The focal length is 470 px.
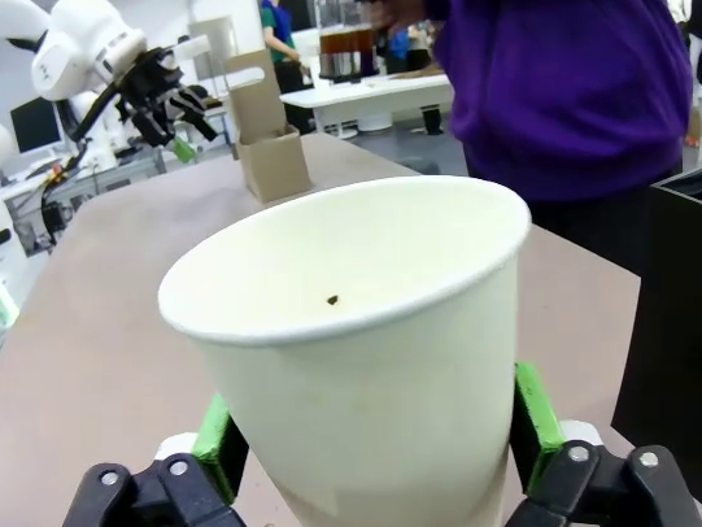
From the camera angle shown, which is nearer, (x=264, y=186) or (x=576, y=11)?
(x=576, y=11)

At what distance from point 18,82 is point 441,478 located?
6.987 meters

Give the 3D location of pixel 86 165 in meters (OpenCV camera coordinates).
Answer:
(-1.303, -0.480, 2.049)

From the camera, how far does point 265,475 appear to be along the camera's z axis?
0.248 metres

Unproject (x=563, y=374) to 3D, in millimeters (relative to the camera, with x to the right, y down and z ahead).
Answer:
(135, 70, 275)

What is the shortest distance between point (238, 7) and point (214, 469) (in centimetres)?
671.5

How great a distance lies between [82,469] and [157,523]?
0.233 metres

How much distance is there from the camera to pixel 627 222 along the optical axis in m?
0.495

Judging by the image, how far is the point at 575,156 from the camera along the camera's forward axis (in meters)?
0.468

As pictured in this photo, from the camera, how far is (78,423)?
1.002ft

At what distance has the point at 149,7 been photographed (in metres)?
5.228

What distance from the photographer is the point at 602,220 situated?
1.665ft

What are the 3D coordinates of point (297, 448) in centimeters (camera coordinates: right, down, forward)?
(-1.1, 3.7, 9.1)

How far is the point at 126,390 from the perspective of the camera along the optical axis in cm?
33.8

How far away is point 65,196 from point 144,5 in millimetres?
4650

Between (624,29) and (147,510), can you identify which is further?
(624,29)

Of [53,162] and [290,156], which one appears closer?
[290,156]

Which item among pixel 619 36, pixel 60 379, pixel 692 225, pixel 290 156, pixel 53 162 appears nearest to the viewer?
pixel 692 225

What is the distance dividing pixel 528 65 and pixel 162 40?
6.288 m

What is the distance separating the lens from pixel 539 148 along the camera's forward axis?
0.488 m

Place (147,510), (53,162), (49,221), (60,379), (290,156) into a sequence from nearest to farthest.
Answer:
(147,510) < (60,379) < (290,156) < (49,221) < (53,162)

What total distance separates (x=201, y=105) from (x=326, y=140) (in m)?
0.354

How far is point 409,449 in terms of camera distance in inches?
3.46
